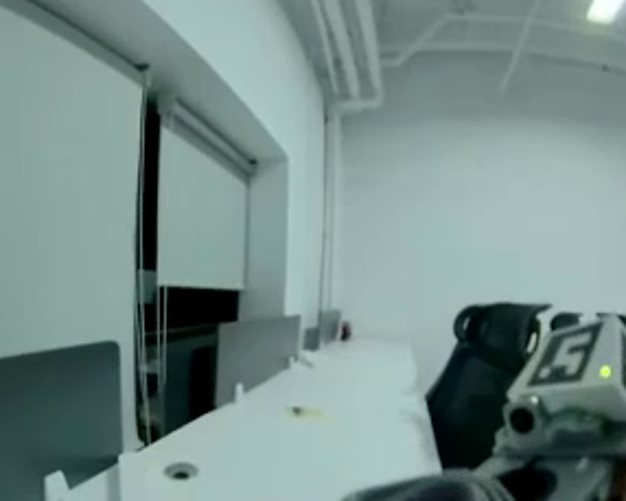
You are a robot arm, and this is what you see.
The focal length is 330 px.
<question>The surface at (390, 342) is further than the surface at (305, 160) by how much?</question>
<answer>2 feet</answer>
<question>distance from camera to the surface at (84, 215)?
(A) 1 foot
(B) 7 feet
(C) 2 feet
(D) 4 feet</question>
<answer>C</answer>
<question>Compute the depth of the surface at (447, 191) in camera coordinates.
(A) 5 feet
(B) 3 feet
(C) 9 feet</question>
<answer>C</answer>
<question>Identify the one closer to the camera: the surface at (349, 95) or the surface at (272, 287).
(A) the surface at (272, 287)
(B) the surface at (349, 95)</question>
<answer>A</answer>
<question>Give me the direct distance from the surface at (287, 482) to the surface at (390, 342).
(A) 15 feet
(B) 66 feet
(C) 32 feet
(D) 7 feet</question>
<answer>D</answer>
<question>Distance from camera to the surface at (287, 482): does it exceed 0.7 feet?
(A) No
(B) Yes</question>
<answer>B</answer>
